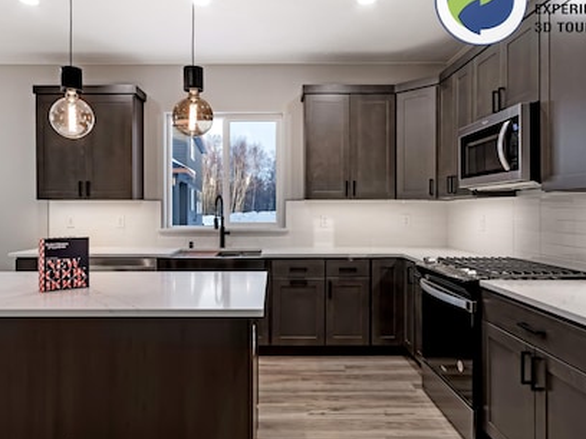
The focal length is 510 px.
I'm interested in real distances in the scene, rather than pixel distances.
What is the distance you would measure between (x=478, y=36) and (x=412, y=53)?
71.4 inches

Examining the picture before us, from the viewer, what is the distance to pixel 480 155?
334 centimetres

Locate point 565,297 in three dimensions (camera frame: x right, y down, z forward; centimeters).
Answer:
(113, 33, 219)

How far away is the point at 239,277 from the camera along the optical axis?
2919 millimetres

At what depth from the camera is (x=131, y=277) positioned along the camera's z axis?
2879mm

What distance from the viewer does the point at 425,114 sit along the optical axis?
4.44m

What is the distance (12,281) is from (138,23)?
2203 millimetres

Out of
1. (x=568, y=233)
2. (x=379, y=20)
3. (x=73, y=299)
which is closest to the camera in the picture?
(x=73, y=299)

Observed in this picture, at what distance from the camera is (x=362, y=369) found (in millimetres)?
4081

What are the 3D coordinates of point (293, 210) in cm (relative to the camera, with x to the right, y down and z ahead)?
(0, -9, 499)

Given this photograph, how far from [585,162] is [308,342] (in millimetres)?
2683

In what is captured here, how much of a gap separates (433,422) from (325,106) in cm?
277

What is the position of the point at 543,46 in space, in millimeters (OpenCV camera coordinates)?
(1268, -878, 2675)

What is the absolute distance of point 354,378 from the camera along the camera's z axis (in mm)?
3868

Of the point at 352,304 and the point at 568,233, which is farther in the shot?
the point at 352,304

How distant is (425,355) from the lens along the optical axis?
3.50 meters

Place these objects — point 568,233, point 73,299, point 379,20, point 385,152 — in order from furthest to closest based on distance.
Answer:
point 385,152 > point 379,20 > point 568,233 > point 73,299

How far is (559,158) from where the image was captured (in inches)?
100

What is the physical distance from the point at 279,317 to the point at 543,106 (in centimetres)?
261

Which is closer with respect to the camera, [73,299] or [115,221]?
[73,299]

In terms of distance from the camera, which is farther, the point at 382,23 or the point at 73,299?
the point at 382,23

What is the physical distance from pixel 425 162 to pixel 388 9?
4.38ft

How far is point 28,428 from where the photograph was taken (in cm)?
220
